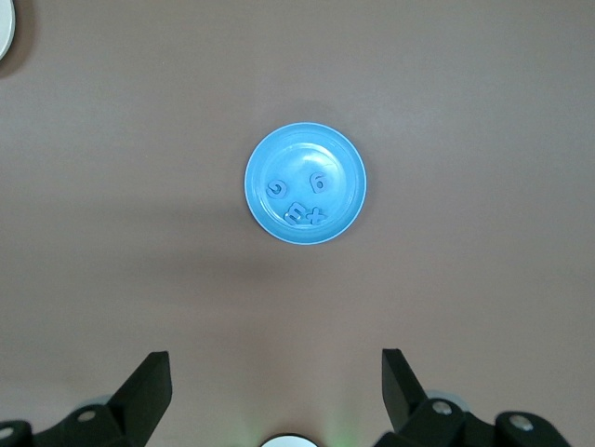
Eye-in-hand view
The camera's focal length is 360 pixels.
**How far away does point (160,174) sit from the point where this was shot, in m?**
0.613 meters

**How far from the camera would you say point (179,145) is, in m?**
0.603 meters

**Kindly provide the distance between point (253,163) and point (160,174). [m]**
0.166 meters

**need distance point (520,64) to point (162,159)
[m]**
0.598 meters

